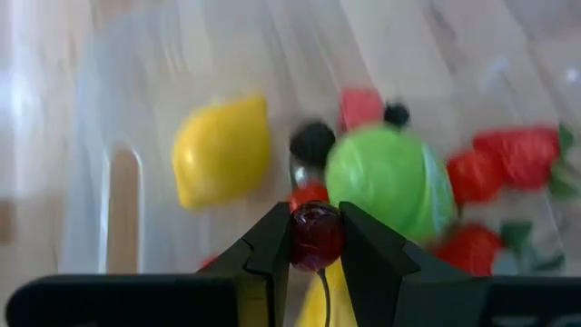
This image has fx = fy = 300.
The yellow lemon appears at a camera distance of 12.4 centimeters.
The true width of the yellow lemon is 4.4 centimeters.
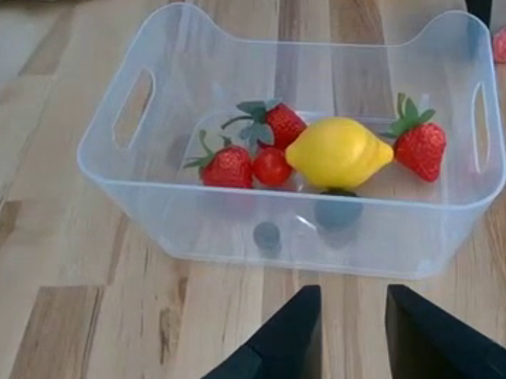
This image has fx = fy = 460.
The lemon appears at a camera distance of 26.7 centimeters.
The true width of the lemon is 4.7 centimeters.
